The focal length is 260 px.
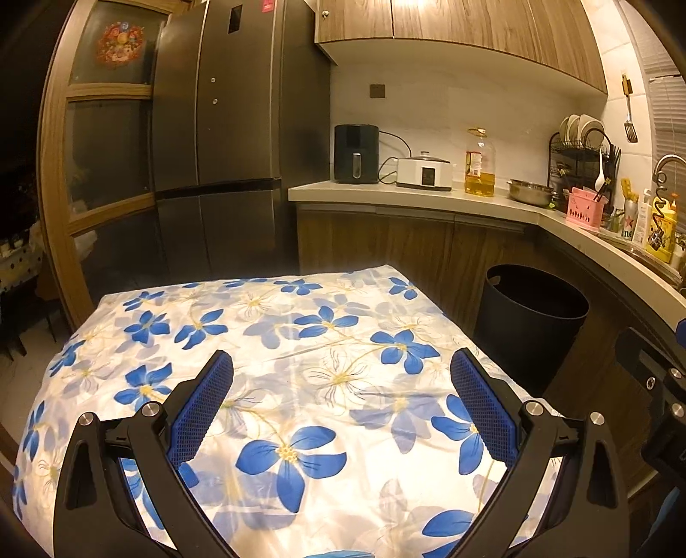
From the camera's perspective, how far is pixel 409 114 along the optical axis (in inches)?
48.02

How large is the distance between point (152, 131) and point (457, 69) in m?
1.64

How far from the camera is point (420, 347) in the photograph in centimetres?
37.2

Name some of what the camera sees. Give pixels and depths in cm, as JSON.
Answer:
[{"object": "blue-flower cloth", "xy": [300, 344], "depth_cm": 36.7}, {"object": "dark fridge", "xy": [232, 142], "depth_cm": 83.0}]

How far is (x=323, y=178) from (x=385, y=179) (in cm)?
33.0

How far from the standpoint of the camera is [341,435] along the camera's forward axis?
23.7 cm

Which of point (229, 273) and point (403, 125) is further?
point (403, 125)

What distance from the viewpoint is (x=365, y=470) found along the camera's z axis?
0.20 metres

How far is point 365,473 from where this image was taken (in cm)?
19.9

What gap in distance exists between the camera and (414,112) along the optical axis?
3.962ft

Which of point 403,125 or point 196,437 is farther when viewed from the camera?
point 403,125

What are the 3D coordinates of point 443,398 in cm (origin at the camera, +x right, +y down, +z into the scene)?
(12.2, 13.9, 27.7)

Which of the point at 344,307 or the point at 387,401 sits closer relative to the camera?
the point at 387,401

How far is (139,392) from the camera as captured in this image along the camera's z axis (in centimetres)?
24.1

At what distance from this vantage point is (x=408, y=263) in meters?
1.00

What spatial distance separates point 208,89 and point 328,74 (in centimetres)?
73.4

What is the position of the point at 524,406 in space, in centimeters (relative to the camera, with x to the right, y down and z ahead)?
(5.9, 4.0, 6.3)

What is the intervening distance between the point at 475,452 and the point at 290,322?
0.33 metres
